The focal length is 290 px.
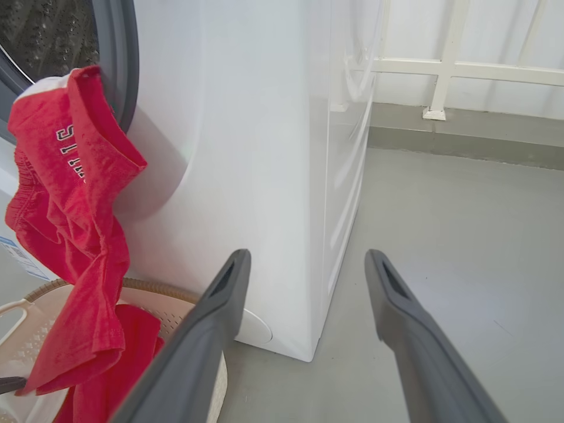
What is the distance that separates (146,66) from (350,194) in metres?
0.35

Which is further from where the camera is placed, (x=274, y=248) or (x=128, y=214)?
(x=128, y=214)

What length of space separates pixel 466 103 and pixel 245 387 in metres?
1.18

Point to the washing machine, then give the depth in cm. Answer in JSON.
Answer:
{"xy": [252, 147], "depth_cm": 21.8}

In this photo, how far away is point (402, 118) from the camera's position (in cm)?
100.0

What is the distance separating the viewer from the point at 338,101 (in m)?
0.26

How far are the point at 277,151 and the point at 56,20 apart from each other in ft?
1.98

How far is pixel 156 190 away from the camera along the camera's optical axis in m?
0.31

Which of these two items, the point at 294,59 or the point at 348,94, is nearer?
the point at 294,59

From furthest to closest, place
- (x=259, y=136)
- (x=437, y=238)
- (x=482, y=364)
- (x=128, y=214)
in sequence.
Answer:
(x=437, y=238) > (x=482, y=364) > (x=128, y=214) > (x=259, y=136)

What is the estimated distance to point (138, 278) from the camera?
16.26 inches

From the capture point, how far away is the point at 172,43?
21.1 centimetres

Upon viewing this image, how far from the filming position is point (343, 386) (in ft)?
1.31

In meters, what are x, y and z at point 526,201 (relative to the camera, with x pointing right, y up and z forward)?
(0.648, 0.028, 0.723)

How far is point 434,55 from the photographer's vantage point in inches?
38.06

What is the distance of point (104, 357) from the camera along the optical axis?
10.66 inches

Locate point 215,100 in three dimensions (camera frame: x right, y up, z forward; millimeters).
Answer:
(-45, 75, 206)

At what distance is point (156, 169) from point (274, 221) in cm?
13.0
